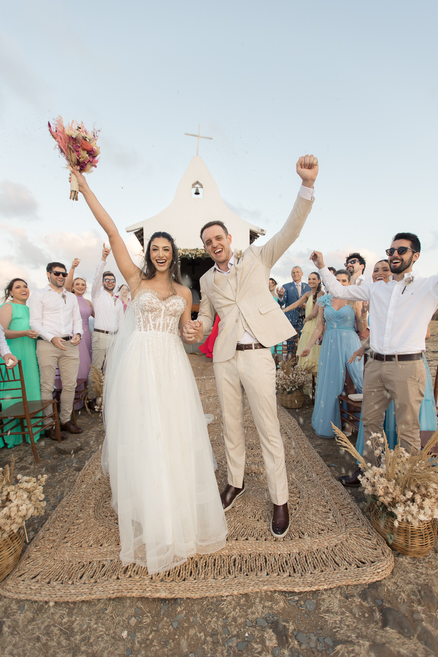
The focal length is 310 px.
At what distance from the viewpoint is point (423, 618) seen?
179 cm

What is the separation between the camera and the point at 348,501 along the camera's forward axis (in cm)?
282

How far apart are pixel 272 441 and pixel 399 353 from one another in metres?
1.38

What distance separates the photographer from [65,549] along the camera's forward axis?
238 cm

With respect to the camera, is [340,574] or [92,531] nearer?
[340,574]

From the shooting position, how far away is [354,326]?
448 centimetres

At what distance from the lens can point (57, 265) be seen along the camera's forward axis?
191 inches

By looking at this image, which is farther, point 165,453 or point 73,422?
point 73,422

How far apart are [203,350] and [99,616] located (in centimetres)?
203

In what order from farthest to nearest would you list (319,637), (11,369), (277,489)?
1. (11,369)
2. (277,489)
3. (319,637)

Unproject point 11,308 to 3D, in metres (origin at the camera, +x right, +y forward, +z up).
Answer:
(-3.02, 4.54, 0.30)

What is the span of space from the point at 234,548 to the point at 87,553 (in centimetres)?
110

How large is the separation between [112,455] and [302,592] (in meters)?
1.57

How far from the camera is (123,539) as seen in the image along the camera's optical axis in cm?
216

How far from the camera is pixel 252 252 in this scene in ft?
8.51

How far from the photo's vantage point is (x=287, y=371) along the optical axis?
5.74m

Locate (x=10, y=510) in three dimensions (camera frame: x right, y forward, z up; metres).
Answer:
(-1.43, 2.13, -1.24)

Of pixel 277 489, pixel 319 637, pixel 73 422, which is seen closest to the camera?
pixel 319 637

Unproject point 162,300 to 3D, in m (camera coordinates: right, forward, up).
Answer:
(-0.46, 2.56, 0.23)

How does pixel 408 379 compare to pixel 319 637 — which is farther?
pixel 408 379

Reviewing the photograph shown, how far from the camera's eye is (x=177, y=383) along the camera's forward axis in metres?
2.37

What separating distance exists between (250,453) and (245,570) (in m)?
1.79

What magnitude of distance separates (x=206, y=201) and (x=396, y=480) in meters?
14.4
